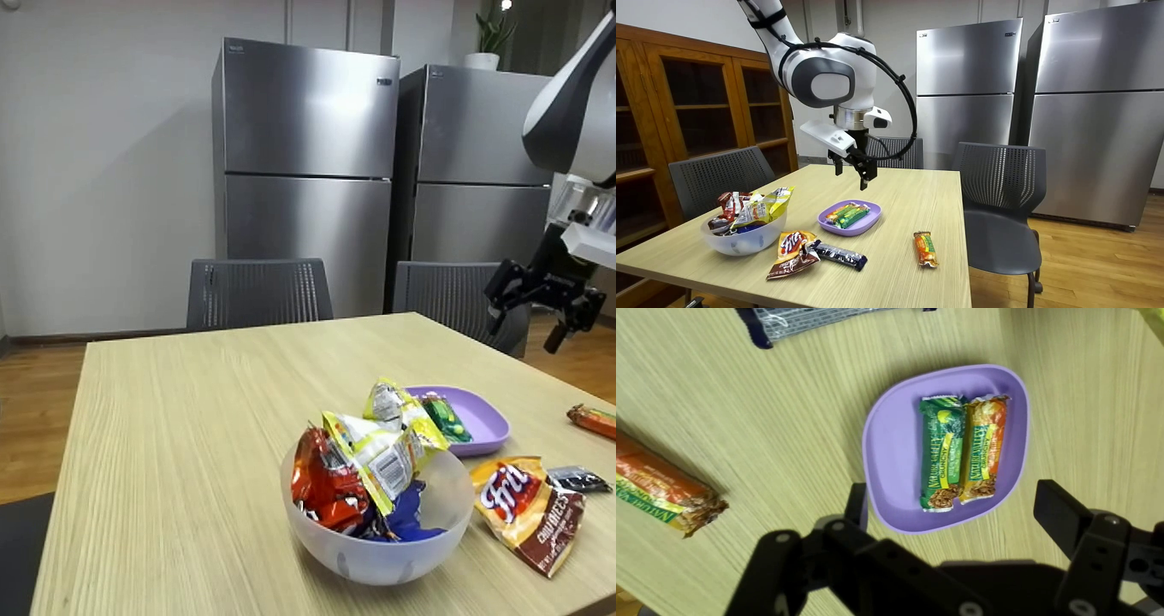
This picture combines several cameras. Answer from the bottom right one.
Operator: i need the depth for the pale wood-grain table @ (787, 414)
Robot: 28.9 centimetres
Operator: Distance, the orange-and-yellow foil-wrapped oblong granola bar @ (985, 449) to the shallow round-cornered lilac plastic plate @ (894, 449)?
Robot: 9.6 centimetres
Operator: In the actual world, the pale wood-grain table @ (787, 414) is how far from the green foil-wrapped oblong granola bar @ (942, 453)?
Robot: 15.7 centimetres
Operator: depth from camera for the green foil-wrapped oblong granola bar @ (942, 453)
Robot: 32.5 centimetres
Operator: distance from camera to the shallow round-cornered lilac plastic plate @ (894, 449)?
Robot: 33.8 centimetres
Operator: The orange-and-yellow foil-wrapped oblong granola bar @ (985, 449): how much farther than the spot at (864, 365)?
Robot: 4.4 centimetres
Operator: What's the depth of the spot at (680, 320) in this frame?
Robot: 23.5 centimetres
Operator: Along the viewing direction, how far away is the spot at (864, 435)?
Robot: 29.1 centimetres
